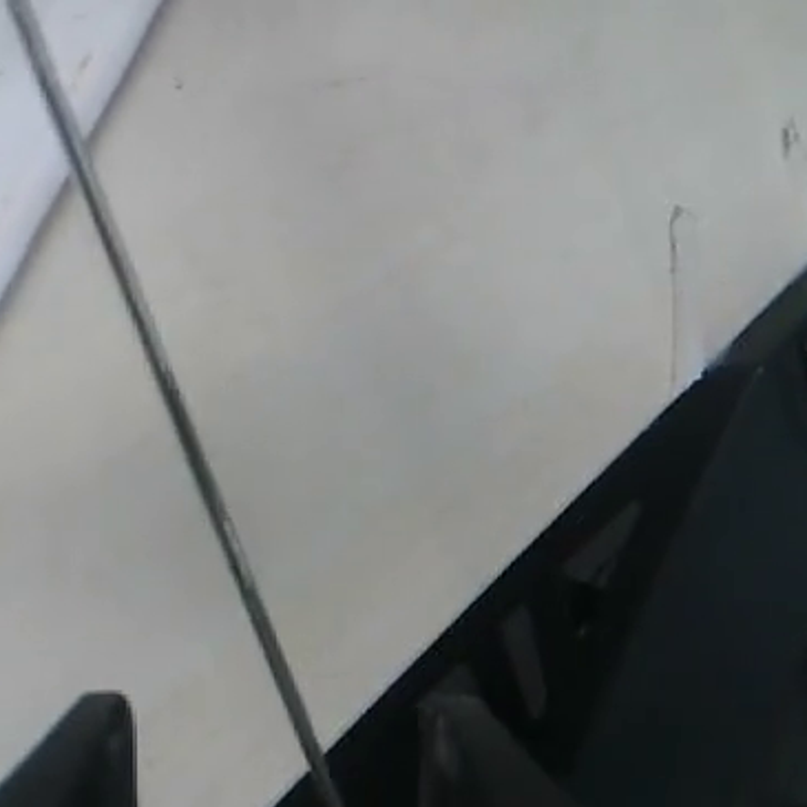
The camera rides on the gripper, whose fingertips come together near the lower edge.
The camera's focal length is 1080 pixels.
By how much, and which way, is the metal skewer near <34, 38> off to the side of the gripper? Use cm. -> From here, 5.5 centimetres to the left.
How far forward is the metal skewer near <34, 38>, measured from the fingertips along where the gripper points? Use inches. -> 6.3 inches along the approach axis.
